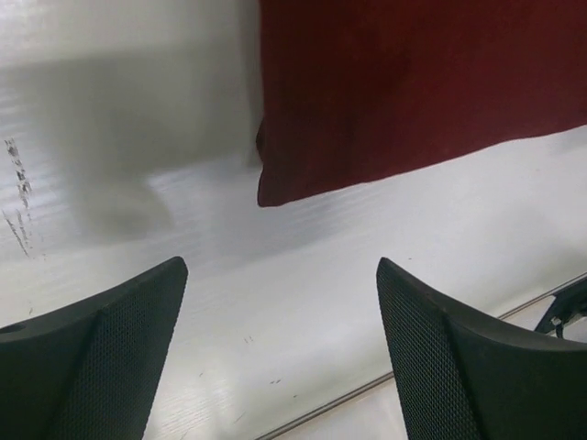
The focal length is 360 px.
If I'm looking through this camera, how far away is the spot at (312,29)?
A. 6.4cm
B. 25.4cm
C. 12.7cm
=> C.
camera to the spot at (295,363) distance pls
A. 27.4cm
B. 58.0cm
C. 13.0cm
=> A.
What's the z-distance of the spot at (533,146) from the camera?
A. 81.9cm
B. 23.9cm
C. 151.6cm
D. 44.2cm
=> B.
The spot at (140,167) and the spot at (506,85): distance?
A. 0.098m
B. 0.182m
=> B.
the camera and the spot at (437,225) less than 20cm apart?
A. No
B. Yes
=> A.
